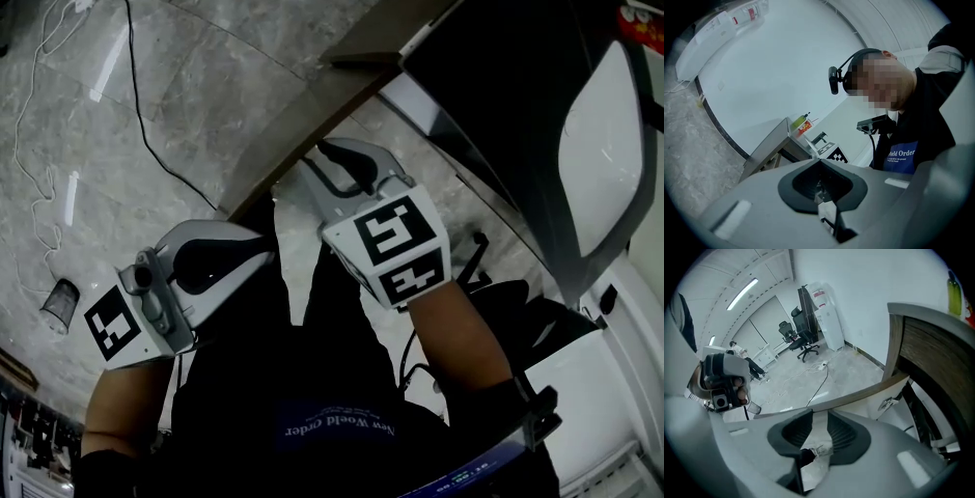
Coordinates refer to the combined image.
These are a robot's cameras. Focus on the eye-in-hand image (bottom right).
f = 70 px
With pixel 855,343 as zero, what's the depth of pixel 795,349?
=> 0.37 m
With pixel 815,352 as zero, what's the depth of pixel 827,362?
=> -0.47 m
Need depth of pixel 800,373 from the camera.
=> 1.44 m
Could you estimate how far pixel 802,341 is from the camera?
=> 1.43 m
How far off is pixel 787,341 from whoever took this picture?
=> 2.86 m
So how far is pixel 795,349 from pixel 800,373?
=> 0.55 m
